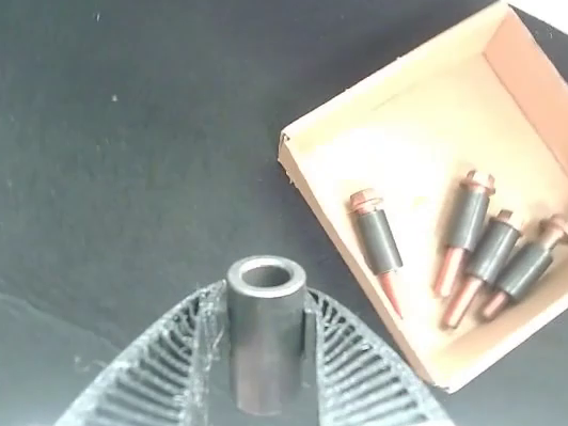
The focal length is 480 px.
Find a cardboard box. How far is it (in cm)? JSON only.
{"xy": [410, 135], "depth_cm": 30.3}
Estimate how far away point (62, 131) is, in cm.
29.8
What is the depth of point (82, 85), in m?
0.305
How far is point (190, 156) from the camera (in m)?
0.300
